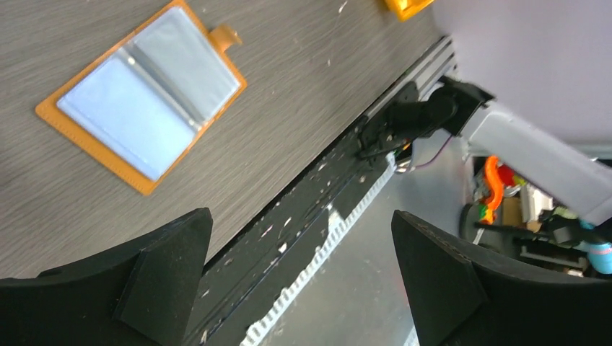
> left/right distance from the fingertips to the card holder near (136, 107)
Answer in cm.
14.2 left
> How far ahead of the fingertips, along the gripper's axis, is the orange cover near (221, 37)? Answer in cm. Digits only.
22.8
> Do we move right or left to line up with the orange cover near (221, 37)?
left
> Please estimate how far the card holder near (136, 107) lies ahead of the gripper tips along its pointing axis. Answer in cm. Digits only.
13.4
